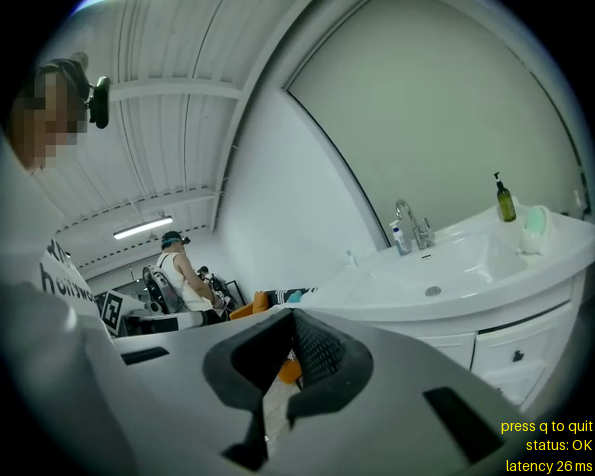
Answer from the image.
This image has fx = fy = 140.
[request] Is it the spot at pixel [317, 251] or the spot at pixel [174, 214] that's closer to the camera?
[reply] the spot at pixel [317, 251]
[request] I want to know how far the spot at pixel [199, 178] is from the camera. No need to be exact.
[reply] around 198 cm
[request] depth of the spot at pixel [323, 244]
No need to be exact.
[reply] around 105 cm
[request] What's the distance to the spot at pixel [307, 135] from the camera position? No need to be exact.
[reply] around 88 cm
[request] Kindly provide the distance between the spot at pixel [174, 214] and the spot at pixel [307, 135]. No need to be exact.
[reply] around 304 cm
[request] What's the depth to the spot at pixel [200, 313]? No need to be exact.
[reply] around 18 cm
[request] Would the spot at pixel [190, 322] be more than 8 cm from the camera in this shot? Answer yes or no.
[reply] yes
